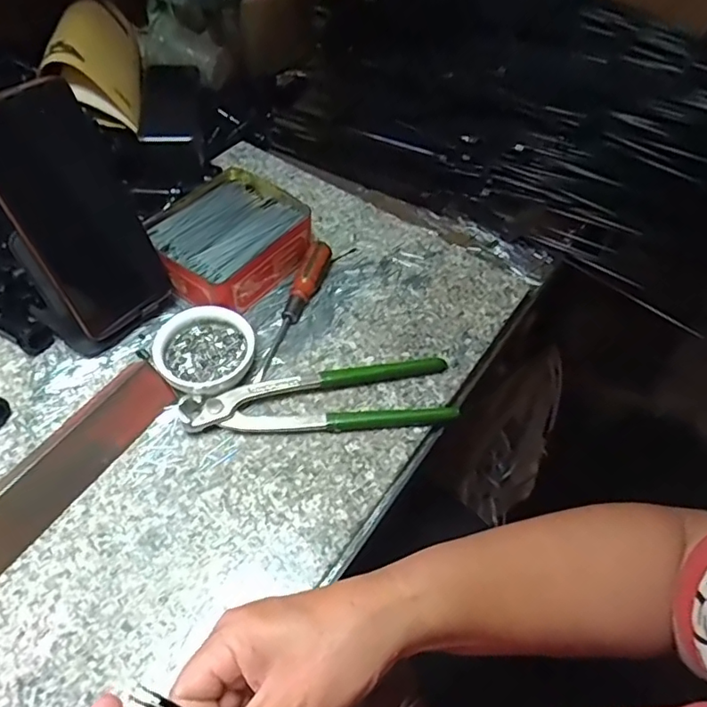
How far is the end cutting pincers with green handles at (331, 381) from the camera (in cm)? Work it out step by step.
Edges: (183, 403), (442, 372)
Physical size ≈ 19.4 cm
Apparent size = √((442 - 183)² + (403 - 372)²) = 261 px
Focal length ≈ 560 px
Distance = focal length × physical size / apparent size = 560 × 19.4 / 261 = 41.6 cm
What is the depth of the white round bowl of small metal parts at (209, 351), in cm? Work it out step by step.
Edges: (150, 351), (255, 351)
Physical size ≈ 7.9 cm
Apparent size = 255 - 150 = 105 px
Distance = focal length × physical size / apparent size = 560 × 7.9 / 105 = 42.1 cm
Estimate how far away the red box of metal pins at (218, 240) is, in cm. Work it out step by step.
Edges: (176, 292), (308, 206)
Physical size ≈ 13.7 cm
Apparent size = √((308 - 176)² + (292 - 206)²) = 158 px
Distance = focal length × physical size / apparent size = 560 × 13.7 / 158 = 48.6 cm
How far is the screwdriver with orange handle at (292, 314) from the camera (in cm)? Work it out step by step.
Edges: (326, 243), (256, 383)
Physical size ≈ 12.8 cm
Apparent size = √((326 - 256)² + (383 - 243)²) = 157 px
Distance = focal length × physical size / apparent size = 560 × 12.8 / 157 = 45.7 cm
